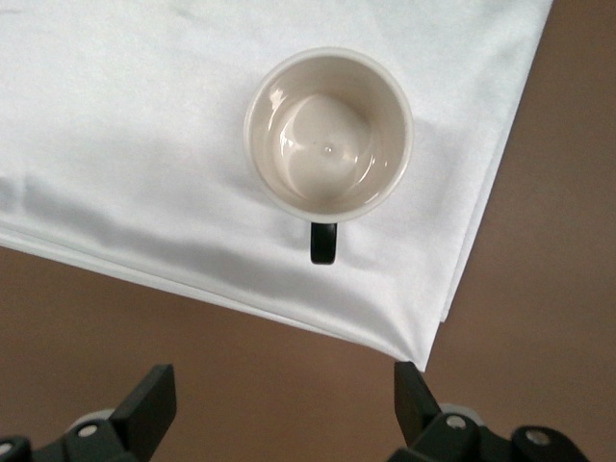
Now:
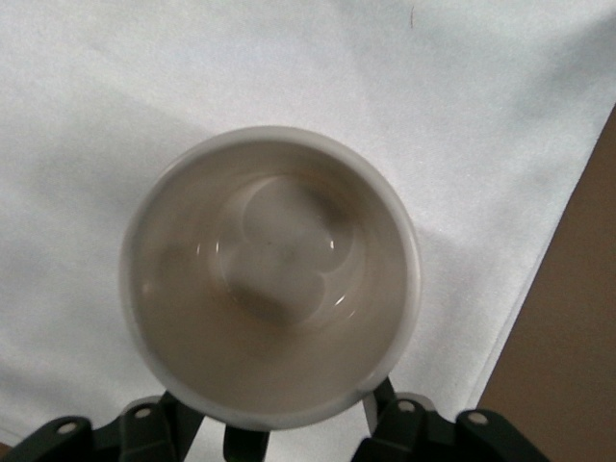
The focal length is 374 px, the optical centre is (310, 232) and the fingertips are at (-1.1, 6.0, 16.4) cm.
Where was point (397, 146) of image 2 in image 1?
[401, 51]
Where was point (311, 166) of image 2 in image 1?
[339, 80]
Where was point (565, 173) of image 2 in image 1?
[521, 48]
